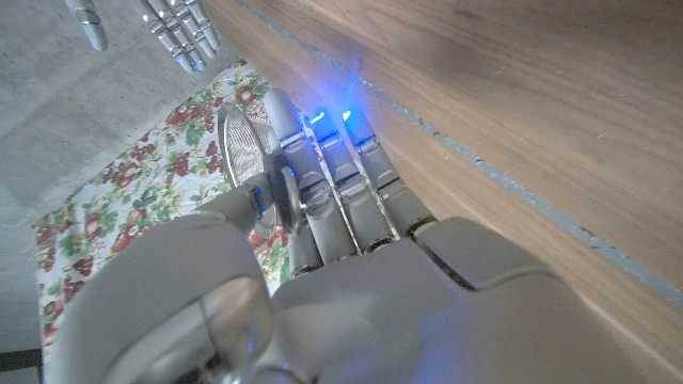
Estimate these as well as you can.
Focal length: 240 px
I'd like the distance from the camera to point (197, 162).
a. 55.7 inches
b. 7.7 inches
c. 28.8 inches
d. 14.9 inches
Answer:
c
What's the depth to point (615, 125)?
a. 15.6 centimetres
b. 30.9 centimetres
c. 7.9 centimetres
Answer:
a
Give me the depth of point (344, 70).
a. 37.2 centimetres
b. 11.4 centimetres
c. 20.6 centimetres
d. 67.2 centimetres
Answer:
a
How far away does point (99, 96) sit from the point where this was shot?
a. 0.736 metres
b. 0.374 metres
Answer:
a
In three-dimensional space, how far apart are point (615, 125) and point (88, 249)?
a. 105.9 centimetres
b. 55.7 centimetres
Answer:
a
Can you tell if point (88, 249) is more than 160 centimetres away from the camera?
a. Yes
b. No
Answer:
b
